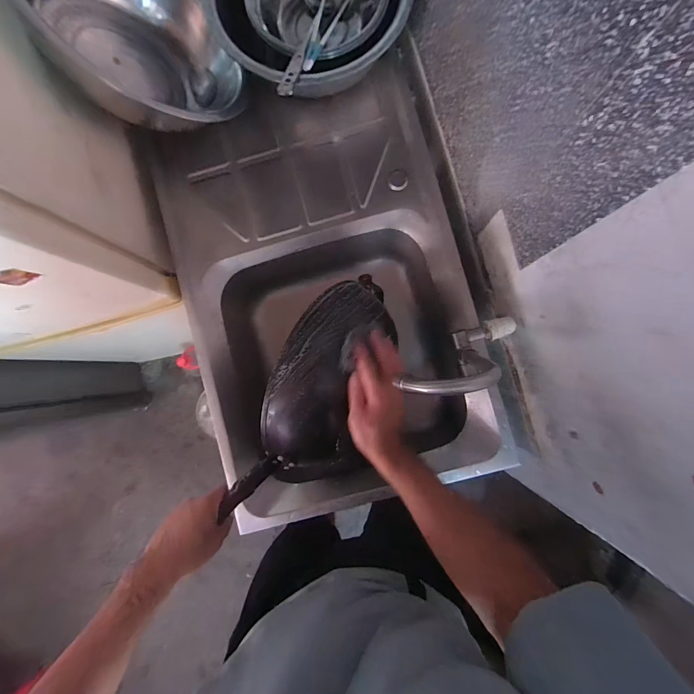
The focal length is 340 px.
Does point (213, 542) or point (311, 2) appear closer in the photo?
point (213, 542)

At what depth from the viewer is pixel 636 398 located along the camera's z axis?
0.337 m

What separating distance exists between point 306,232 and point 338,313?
0.230 metres

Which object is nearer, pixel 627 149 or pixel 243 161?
pixel 627 149

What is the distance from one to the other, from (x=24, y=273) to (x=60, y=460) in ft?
5.384

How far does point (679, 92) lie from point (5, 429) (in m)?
2.323

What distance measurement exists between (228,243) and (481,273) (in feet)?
1.555

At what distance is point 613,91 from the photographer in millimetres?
269

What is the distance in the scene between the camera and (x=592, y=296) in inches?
14.06

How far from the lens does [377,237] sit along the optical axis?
0.741 m

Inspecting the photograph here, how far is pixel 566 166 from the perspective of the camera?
0.340 metres

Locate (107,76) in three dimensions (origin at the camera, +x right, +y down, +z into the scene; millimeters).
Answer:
(-390, -441, 558)

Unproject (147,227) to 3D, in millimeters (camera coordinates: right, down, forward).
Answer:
(-382, -229, 656)

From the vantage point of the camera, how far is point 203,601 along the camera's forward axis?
1.343 m

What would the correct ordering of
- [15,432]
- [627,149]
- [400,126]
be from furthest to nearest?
[15,432] > [400,126] > [627,149]

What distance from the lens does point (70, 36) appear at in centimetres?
52.9

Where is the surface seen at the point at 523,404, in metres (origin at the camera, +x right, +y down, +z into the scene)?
(0.302, 0.098, 0.585)

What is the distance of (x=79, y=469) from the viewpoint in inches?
63.44

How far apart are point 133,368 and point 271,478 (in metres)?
1.136

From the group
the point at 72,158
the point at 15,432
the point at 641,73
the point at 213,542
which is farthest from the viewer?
the point at 15,432

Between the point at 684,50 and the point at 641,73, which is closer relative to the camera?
the point at 684,50

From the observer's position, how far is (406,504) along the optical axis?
450 mm

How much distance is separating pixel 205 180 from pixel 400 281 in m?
0.443
